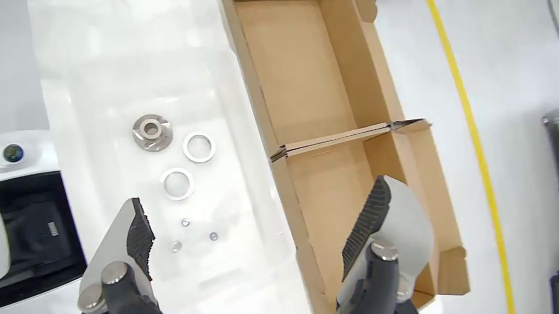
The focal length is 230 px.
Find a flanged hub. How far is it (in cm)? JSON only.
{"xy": [152, 133], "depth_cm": 34.1}
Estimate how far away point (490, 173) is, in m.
1.611
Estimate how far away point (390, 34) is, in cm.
146.2
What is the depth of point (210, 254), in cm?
36.1
